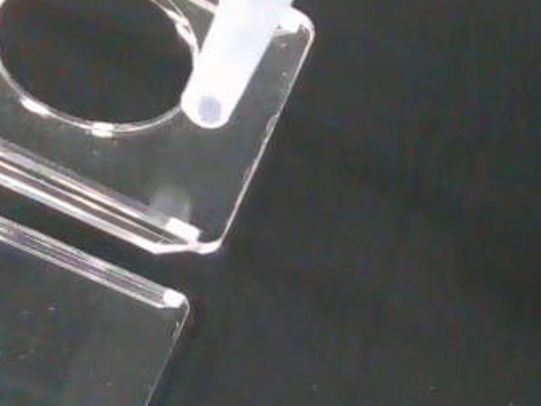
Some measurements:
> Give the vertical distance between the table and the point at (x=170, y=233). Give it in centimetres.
It's 18.4 cm up.
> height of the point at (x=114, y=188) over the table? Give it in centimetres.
It's 18.5 cm up.
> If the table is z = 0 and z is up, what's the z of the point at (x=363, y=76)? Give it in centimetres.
Its height is 0.0 cm.
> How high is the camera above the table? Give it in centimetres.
It's 37.1 cm up.
